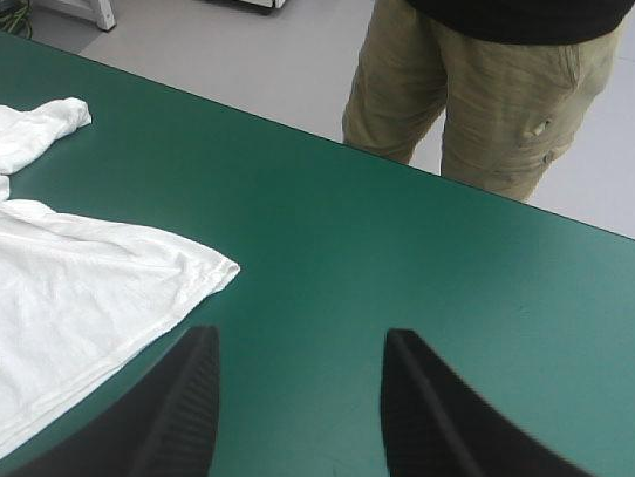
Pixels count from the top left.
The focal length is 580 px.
I'm trying to figure out if the surface at 163,193 or the surface at 394,141 is closer to the camera. Which? Reply in plain English.

The surface at 163,193 is closer.

I'm trying to figure out if the surface at 0,250 or the surface at 573,436 is closer to the camera. Which? Reply in plain English.

The surface at 573,436 is closer.

I'm trying to figure out if the surface at 484,317 or the surface at 224,200 is closer to the camera. Which? Reply in plain English.

The surface at 484,317 is closer.

Find the depth of the surface at 615,426. Reply in plain English.

Its depth is about 511 millimetres.

